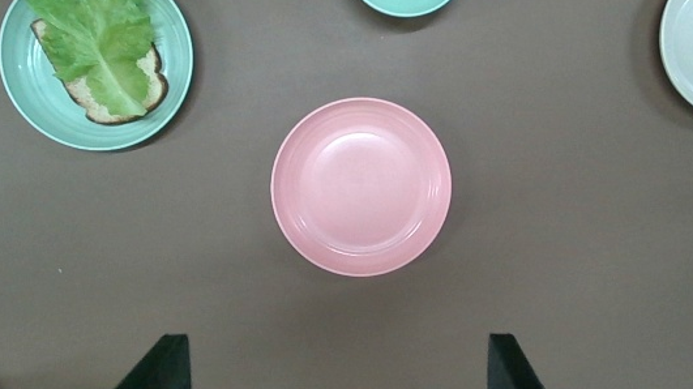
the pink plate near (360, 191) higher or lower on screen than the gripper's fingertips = Higher.
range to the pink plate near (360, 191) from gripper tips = 40.8 cm.
